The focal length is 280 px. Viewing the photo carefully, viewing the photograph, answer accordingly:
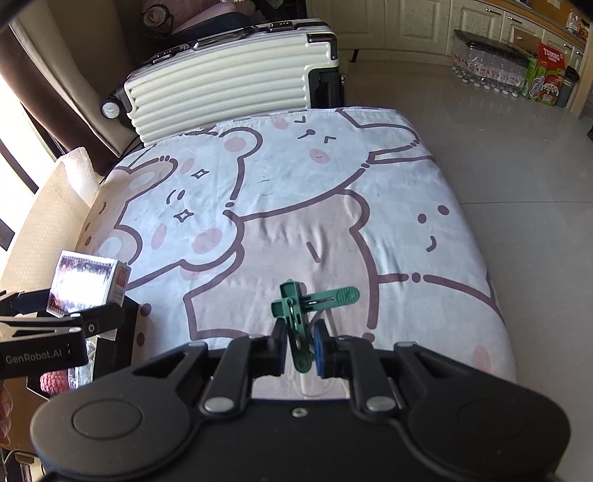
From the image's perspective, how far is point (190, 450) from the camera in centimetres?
4.2

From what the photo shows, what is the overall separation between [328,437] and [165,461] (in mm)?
33

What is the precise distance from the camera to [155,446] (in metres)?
0.040

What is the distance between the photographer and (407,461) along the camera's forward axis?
0.040 meters

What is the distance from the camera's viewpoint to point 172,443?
0.042 meters

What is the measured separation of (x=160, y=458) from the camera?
37mm

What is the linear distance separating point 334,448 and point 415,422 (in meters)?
0.019

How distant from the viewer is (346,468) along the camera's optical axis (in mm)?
40

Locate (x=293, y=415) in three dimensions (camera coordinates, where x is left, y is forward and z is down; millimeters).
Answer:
(2, 56, 34)

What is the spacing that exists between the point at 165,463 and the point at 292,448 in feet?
0.083

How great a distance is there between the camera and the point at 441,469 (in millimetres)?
36

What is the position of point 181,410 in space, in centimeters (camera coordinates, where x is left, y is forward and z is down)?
(2.8, 5.2, 3.3)

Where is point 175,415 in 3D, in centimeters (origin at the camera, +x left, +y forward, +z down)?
(2.9, 5.0, 3.4)

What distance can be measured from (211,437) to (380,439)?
0.035m

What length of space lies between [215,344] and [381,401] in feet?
0.917

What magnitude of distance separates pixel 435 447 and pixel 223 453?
4.1cm

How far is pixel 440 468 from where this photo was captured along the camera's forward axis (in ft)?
0.118

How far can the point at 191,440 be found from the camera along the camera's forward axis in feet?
0.147
